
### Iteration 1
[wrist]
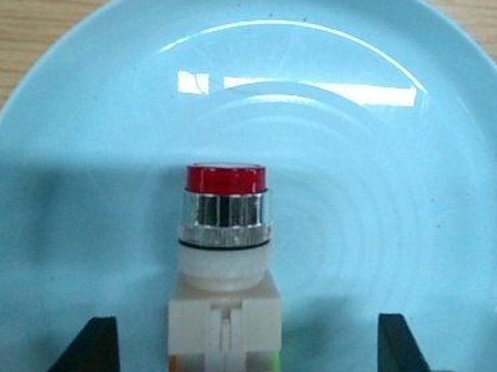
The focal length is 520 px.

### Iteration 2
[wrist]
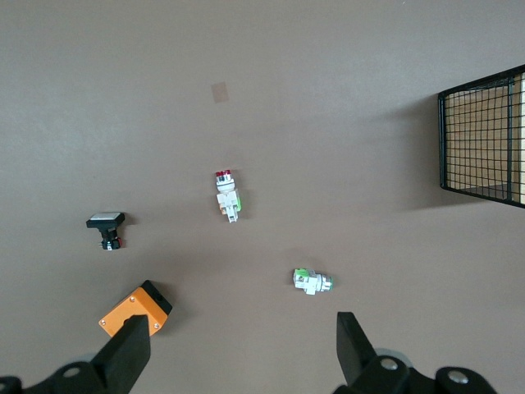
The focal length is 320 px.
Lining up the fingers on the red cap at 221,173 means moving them 60 mm left and 75 mm up.
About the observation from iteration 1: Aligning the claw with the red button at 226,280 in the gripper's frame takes 6 mm left and 23 mm up.
